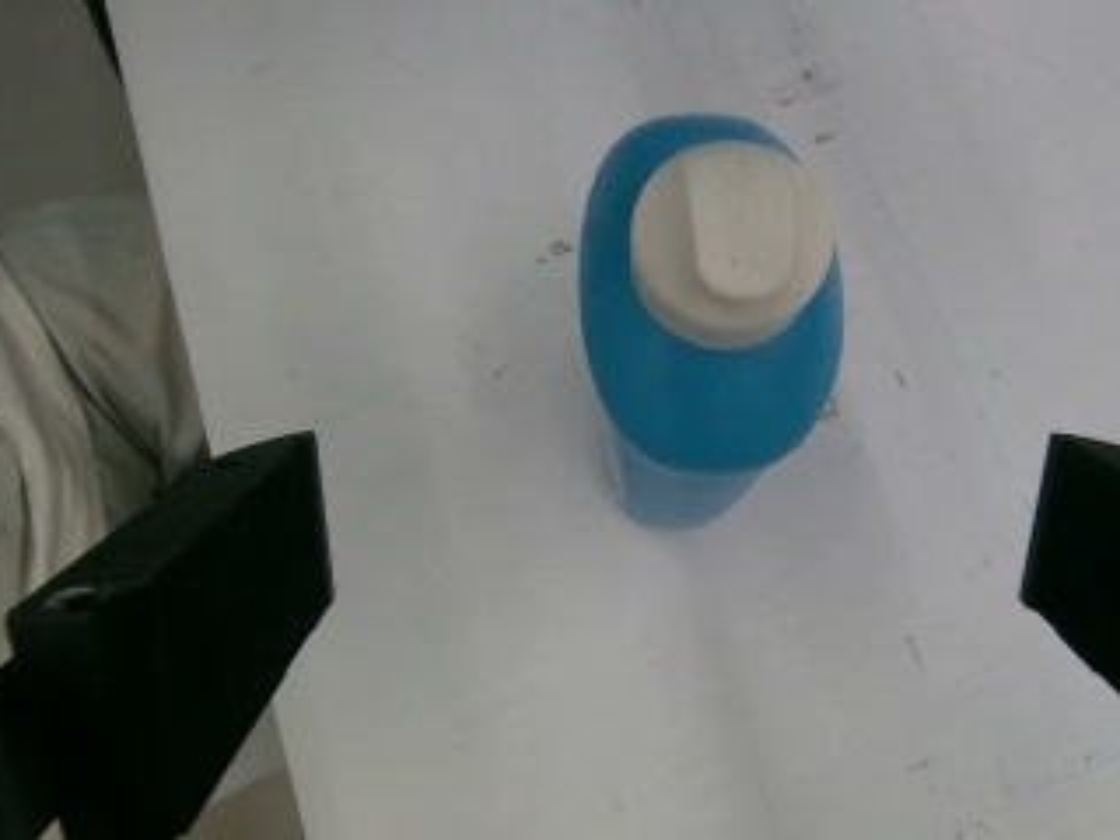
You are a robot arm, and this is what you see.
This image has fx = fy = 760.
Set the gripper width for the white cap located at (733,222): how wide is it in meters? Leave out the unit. 0.032
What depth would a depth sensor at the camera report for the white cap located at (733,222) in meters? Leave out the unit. 0.112
